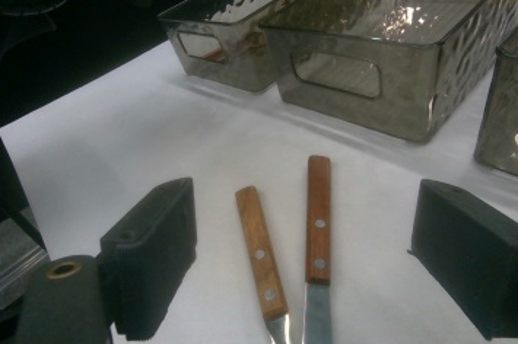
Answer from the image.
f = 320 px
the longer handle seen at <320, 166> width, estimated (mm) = 14
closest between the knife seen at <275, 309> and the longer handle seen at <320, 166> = knife
